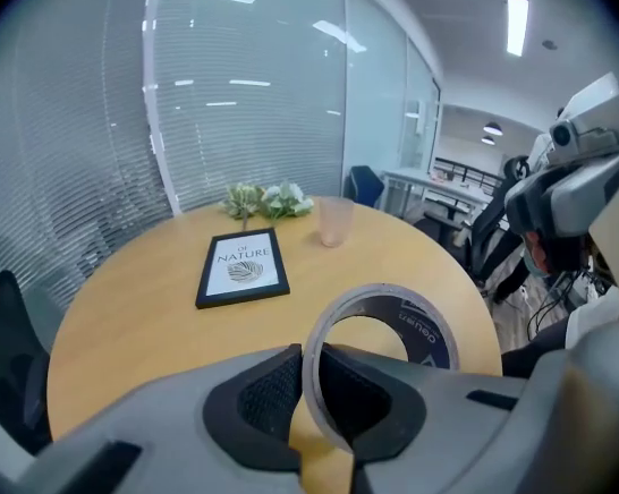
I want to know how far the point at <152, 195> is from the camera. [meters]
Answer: It's 0.517 meters away.
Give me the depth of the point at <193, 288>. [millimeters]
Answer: Looks like 269 millimeters.
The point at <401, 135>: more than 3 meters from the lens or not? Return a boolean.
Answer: False
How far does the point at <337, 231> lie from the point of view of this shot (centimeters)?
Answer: Somewhere near 37.1 centimeters.
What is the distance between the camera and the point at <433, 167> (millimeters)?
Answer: Maybe 2209 millimeters.
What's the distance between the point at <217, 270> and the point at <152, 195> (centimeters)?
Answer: The distance is about 55.6 centimeters.
